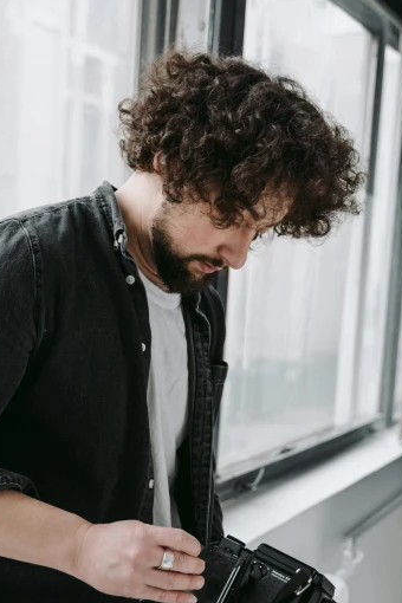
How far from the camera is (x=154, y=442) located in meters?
1.03

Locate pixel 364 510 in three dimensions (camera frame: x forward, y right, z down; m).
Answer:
(2.07, 0.44, 0.56)

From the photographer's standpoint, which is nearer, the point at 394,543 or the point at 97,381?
the point at 97,381

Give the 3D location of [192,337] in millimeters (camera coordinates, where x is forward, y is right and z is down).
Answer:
(1143, -13, 53)

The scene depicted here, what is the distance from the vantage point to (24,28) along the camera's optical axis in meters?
1.16

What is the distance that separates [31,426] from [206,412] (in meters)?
0.32

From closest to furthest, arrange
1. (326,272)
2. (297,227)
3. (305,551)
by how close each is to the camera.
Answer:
(297,227) → (305,551) → (326,272)

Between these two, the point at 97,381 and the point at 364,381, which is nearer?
the point at 97,381

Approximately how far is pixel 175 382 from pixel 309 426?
1188mm

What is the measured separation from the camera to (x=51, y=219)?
91cm

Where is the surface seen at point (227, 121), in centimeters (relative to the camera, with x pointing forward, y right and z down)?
(97, 3, -22)

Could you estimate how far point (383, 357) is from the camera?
2662 mm

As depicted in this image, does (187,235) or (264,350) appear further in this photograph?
(264,350)

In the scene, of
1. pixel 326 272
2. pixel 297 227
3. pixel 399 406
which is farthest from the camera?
pixel 399 406

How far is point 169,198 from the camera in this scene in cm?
97

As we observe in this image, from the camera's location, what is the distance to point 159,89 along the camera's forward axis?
103 cm

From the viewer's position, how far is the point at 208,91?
3.28 ft

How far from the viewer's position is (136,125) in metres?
1.05

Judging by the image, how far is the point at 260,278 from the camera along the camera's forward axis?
6.16 feet

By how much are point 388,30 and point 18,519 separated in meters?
2.15

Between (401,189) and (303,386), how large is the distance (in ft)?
2.59

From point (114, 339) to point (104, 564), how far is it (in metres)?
0.28

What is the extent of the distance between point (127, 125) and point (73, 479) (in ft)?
1.60
